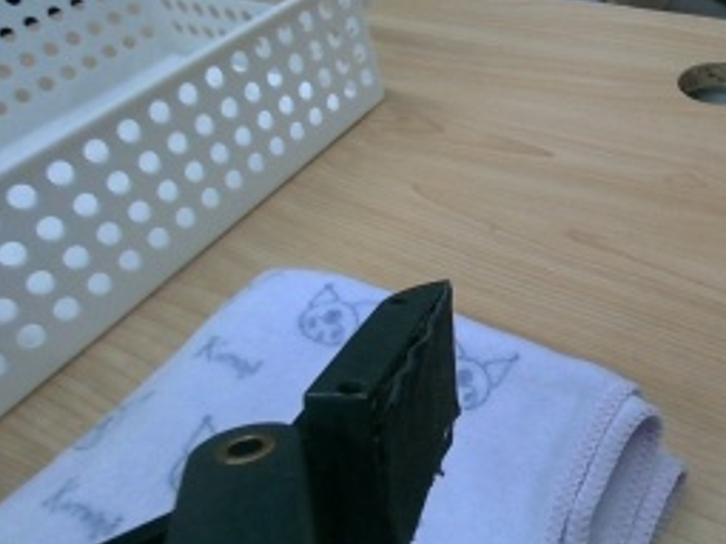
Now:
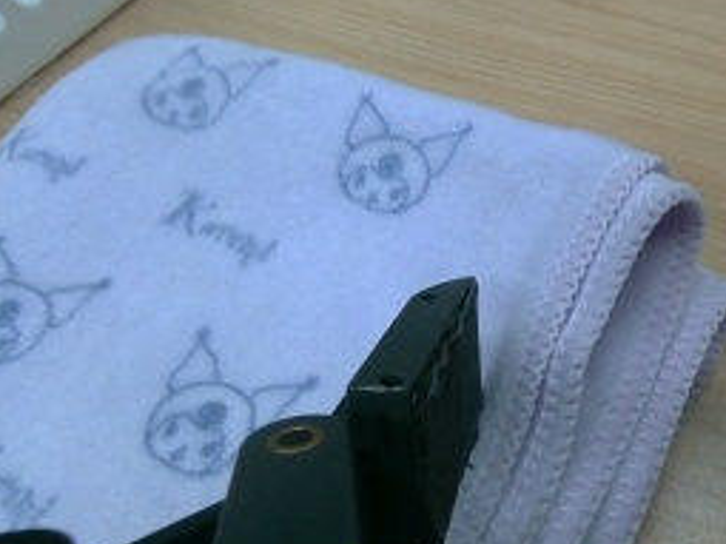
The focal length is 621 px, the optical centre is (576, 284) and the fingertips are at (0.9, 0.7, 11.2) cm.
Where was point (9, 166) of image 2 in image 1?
[209, 364]
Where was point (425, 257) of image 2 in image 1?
[488, 441]
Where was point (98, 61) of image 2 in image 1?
[263, 287]
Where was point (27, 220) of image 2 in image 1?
[226, 404]
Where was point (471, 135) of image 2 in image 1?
[517, 361]
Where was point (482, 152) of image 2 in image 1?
[525, 373]
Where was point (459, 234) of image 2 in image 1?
[509, 427]
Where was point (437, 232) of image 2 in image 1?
[494, 424]
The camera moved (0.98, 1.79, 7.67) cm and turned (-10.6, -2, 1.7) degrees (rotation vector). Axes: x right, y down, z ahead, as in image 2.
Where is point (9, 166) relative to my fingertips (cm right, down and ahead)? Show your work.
Match in image 1: (209, 364)
Lens distortion: small
With the camera's turn undone = (209, 364) rotated by (10.6, 2, -1.7) degrees = (241, 258)
Disparity in x = 241 - 9 = 232 px
Pixels from centre = 241 - 576 = -335 px
Depth = (focal length * move right - pixels from centre * move ahead) / disparity = (621 * 0.98 - (-335) * 7.67) / 232 = (608.58 - (-2569.45)) / 232 = 3178.03 / 232 = 13.7 cm
Right of the camera = (x - centre x) * depth / focal length = (9 - 576) * 13.7 / 621 = -12.5 cm
Down from the camera = (y - centre y) * depth / focal length = (166 - 284) * 13.7 / 621 = -2.6 cm
From the fingertips = (right, down, depth) - fingertips = (-12.5, -2.6, 13.7) - (0.9, 0.7, 11.2) = (-13.4, -3.3, 2.5) cm
Between the fingers? no
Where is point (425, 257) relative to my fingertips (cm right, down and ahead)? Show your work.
Match in image 1: (488, 441)
Lens distortion: small
With the camera's turn undone = (488, 441) rotated by (10.6, 2, -1.7) degrees = (515, 325)
Disparity in x = 515 - 425 = 90 px
Pixels from centre = 515 - 576 = -61 px
Depth = (focal length * move right - pixels from centre * move ahead) / disparity = (621 * 0.98 - (-61) * 7.67) / 90 = (608.58 - (-467.87)) / 90 = 1076.45 / 90 = 12.0 cm
Right of the camera = (x - centre x) * depth / focal length = (425 - 576) * 12.0 / 621 = -2.9 cm
Down from the camera = (y - centre y) * depth / focal length = (257 - 284) * 12.0 / 621 = -0.5 cm
From the fingertips = (right, down, depth) - fingertips = (-2.9, -0.5, 12.0) - (0.9, 0.7, 11.2) = (-3.8, -1.2, 0.8) cm
Between the fingers? maybe
